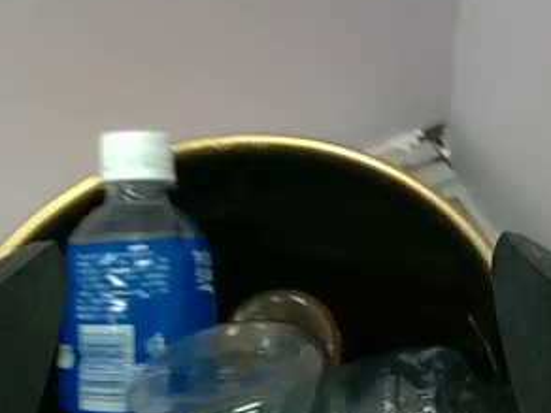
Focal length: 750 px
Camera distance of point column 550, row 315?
11.5 cm.

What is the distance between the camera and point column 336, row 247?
36.1 cm.

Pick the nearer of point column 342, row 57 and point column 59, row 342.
Point column 59, row 342.

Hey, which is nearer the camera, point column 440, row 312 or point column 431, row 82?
Point column 440, row 312.

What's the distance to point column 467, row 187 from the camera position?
69.1 cm.

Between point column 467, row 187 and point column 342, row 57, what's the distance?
18.9 cm.

